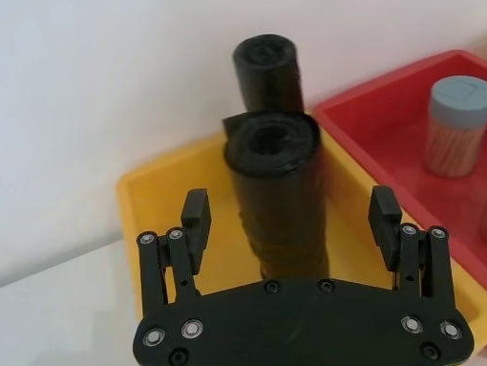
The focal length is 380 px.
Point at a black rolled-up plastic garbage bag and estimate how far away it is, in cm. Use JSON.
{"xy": [273, 147], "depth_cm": 17.4}
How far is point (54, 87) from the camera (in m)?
0.26
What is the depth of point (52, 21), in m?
0.24
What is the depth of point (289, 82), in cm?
24.2
